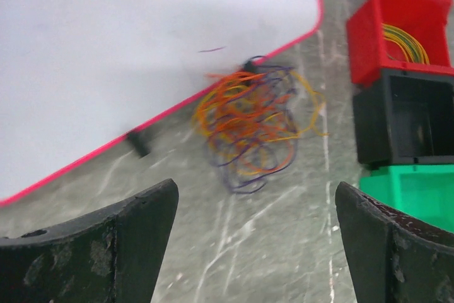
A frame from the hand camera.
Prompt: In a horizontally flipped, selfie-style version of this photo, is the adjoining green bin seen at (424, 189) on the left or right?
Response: Left

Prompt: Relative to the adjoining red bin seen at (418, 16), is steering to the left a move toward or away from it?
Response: Away from

